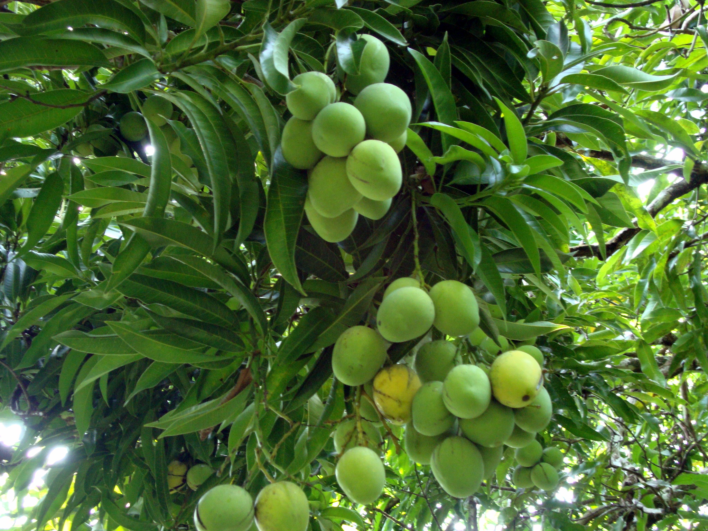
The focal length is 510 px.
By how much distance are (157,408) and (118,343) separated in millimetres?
688

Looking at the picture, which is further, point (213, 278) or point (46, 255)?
point (46, 255)

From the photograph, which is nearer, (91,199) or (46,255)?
(91,199)

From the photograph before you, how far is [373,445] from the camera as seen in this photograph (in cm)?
103

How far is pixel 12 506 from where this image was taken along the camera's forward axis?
3.93 meters

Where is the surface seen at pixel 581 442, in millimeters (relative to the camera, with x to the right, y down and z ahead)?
(1167, 908, 2600)

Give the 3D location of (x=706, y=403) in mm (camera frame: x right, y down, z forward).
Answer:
(1680, 657, 2414)

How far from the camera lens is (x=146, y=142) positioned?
1.41 meters

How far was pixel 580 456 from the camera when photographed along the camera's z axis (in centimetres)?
275

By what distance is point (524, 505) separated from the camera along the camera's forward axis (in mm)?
2553

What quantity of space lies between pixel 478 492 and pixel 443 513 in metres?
0.18

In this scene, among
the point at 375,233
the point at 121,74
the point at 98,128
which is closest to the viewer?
the point at 121,74

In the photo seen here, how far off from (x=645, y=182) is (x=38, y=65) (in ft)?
6.25

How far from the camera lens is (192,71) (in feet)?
2.83

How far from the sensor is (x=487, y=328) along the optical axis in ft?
3.22

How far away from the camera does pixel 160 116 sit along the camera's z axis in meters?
0.97

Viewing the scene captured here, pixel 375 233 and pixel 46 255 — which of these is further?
pixel 46 255

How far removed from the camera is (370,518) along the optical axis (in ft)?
8.68

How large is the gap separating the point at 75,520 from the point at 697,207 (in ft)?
9.36

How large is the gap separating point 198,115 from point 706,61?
2148 millimetres

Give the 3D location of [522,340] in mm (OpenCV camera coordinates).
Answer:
(404, 181, 1218)

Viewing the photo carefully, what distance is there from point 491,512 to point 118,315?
11.9 feet

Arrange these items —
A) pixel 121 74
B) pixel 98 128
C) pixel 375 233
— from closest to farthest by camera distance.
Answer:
pixel 121 74, pixel 375 233, pixel 98 128
